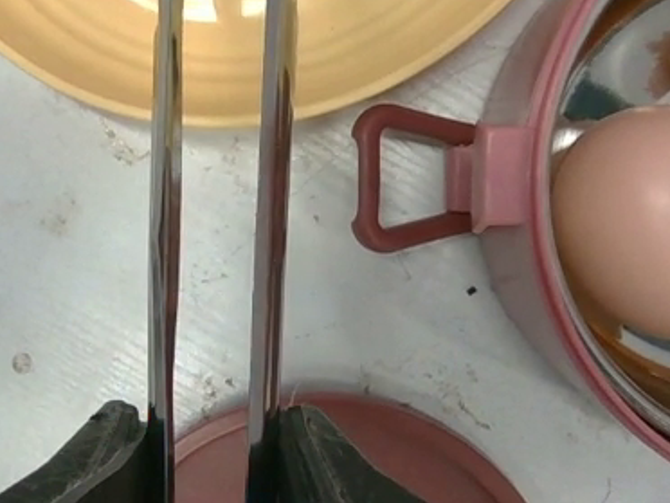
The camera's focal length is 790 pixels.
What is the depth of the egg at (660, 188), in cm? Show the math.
Physical span ≈ 5.6 cm
Edge pixels: (660, 107), (660, 338)
Span in the image = 338 − 107 = 231 px
Distance from the camera = focal length × physical span / span in the image = 790 × 5.6 / 231 = 19.2 cm
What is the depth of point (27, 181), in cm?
24.4
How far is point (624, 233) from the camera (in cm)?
18.2
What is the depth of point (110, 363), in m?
0.250
